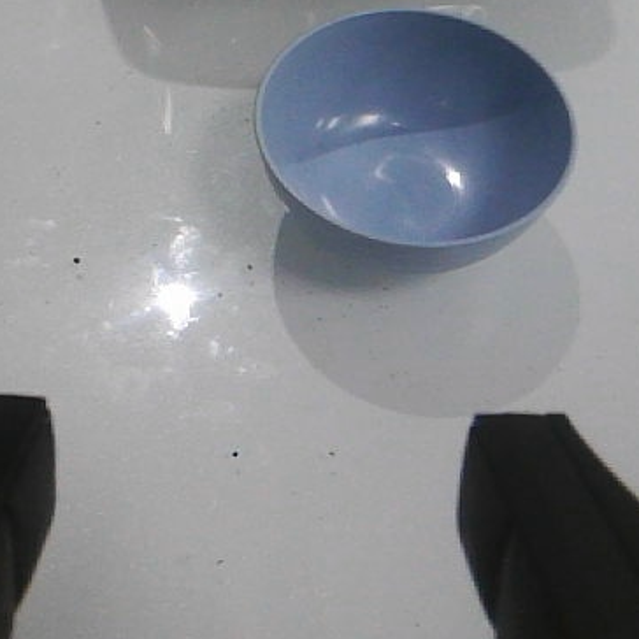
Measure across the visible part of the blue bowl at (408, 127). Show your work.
Real size ~ 13.5 cm
Opposite edges: (264, 79), (564, 179)
Size in the image = sqrt((564 - 264)**2 + (179 - 79)**2) = 316 px
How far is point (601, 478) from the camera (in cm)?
9.5
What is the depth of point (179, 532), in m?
0.324
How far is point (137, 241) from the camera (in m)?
0.397
